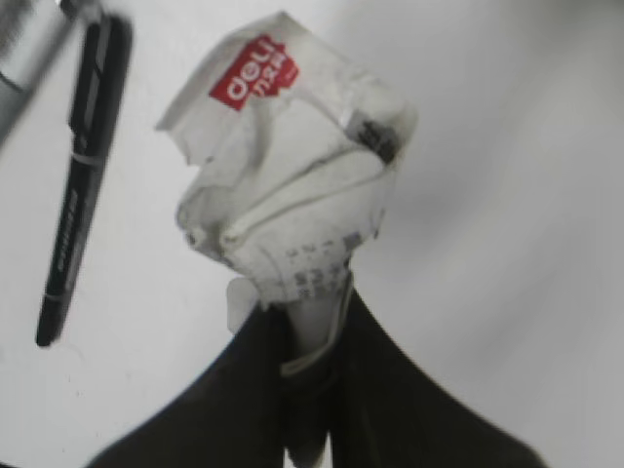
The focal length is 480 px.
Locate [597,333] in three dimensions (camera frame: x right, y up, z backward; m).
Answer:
(0.134, -0.055, -0.228)

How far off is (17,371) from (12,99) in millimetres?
132

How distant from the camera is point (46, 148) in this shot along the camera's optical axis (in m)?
0.190

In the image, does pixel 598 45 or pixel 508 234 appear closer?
pixel 598 45

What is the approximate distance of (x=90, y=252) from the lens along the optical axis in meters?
0.208

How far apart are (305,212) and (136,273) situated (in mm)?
142

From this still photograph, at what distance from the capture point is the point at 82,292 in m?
0.216

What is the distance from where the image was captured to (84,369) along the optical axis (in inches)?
9.10

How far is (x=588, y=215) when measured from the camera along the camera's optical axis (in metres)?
0.205

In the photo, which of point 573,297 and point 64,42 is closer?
point 64,42

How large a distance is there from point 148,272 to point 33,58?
95 millimetres

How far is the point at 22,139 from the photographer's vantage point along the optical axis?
18.8 cm

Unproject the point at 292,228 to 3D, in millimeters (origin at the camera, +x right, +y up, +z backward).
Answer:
(-4, -2, -97)

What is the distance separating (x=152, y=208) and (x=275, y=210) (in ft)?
0.393

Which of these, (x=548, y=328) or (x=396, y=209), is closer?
(x=396, y=209)

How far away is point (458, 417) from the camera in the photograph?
6.5 cm

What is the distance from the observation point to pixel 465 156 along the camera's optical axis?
194 millimetres

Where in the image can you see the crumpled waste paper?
(288, 195)
